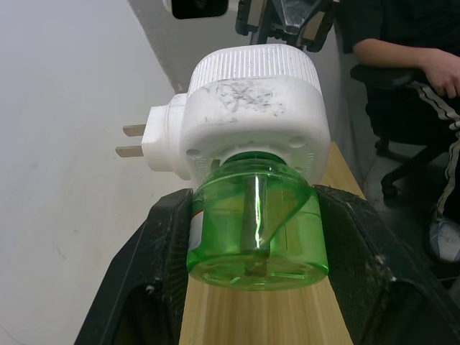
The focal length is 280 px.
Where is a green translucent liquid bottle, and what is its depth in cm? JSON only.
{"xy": [257, 240], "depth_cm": 6.8}
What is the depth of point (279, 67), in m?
0.09
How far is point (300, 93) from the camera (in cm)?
8.8
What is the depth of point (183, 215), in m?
0.08
